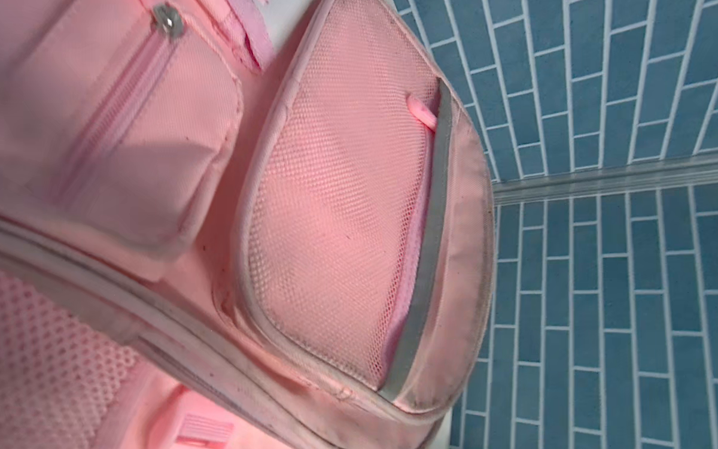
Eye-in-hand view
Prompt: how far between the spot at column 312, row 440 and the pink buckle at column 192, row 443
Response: Approx. 4.9 centimetres.

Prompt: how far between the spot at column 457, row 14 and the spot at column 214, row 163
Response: Approx. 51.7 centimetres.

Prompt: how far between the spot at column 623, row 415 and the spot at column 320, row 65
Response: Approx. 71.0 centimetres.

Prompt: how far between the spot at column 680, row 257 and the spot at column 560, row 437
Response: Approx. 33.3 centimetres.

